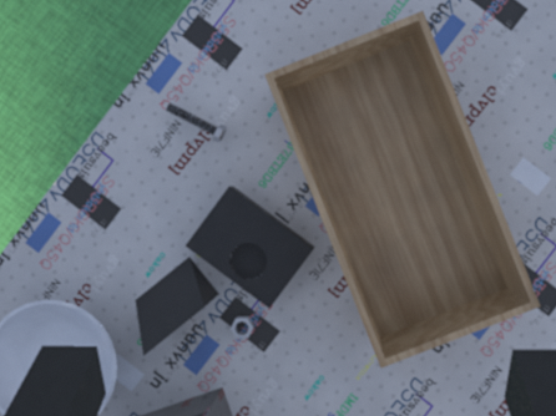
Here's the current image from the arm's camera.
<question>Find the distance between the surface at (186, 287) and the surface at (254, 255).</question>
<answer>2 inches</answer>
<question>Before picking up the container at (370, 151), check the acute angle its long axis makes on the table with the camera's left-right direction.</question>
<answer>68°</answer>
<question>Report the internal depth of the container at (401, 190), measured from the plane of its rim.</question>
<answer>3 inches</answer>
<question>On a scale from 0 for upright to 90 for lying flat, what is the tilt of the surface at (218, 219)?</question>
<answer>90°</answer>
